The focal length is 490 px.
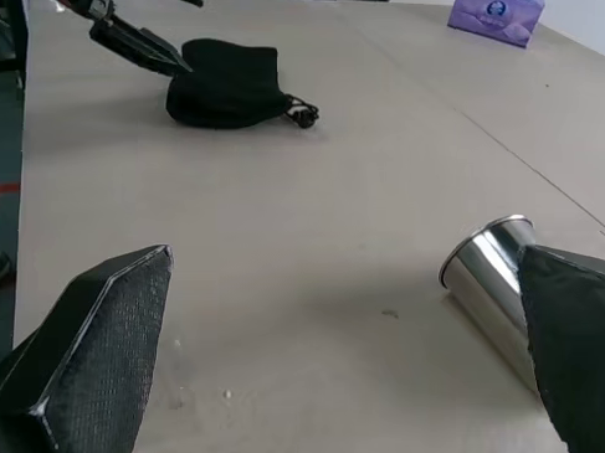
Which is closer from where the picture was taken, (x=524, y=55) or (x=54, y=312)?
(x=54, y=312)

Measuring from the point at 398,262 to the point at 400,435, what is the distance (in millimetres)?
107

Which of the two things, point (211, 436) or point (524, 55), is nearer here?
point (211, 436)

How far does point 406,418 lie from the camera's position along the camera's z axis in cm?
21.8

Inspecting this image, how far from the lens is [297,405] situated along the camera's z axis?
8.53 inches

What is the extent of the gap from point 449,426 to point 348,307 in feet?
0.245

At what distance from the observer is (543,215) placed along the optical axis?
0.360 metres

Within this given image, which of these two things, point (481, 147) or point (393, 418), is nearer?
point (393, 418)

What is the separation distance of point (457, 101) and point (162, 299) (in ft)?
1.552

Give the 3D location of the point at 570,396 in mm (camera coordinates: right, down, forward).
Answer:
(43, 27, 80)

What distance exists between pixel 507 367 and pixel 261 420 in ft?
0.408

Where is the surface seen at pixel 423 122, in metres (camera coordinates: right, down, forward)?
(0.111, -0.096, 0.451)

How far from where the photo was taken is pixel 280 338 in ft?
0.794

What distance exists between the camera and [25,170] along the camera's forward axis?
1.021 ft

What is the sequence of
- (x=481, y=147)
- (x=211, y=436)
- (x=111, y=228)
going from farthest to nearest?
(x=481, y=147) → (x=111, y=228) → (x=211, y=436)

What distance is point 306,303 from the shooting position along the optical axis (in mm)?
261

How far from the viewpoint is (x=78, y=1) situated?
0.304m

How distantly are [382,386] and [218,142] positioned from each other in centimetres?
22.2

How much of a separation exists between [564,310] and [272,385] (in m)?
0.161

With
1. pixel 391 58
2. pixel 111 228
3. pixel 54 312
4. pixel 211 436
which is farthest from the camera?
pixel 391 58

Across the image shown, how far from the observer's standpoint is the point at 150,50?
1.159 feet

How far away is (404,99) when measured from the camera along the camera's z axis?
0.486m

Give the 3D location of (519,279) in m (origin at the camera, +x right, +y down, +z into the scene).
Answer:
(0.044, 0.011, 0.100)
